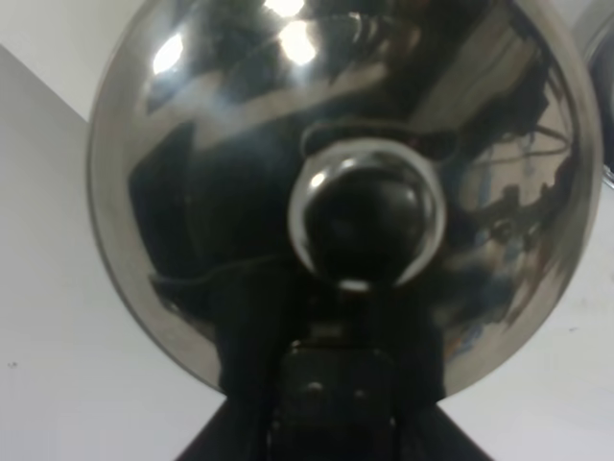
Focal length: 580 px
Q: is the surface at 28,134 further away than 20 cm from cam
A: Yes
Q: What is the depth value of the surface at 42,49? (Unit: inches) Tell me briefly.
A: Along the camera's viewing axis, the surface at 42,49 is 12.9 in out.
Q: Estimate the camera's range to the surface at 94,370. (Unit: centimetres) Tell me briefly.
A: The surface at 94,370 appears at a camera distance of 37.4 cm.
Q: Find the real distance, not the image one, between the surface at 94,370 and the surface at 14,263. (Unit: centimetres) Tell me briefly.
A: Measured point to point, the surface at 94,370 and the surface at 14,263 are 8.2 cm apart.
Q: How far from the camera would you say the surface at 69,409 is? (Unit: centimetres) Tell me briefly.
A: The depth of the surface at 69,409 is 37.2 cm.
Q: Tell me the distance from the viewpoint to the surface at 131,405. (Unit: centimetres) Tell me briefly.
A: The range from the camera to the surface at 131,405 is 38.2 cm.
